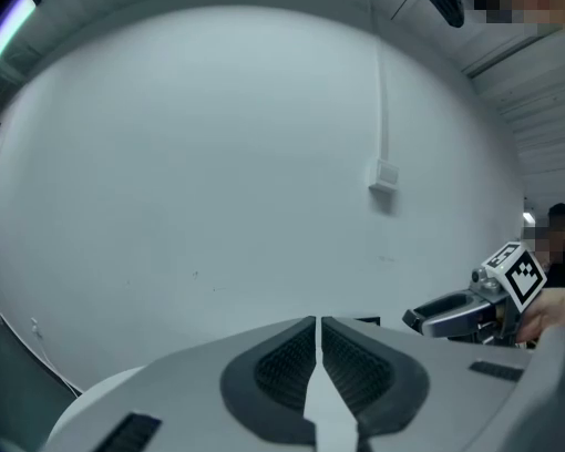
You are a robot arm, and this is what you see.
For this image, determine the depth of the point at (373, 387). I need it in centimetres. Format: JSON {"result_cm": 4.7}
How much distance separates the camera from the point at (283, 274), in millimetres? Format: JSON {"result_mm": 464}
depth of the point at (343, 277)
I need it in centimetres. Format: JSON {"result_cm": 47.4}
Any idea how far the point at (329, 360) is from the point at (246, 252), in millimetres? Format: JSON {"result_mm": 395}
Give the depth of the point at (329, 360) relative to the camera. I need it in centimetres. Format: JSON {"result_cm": 8.7}
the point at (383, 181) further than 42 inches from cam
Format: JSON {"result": false}
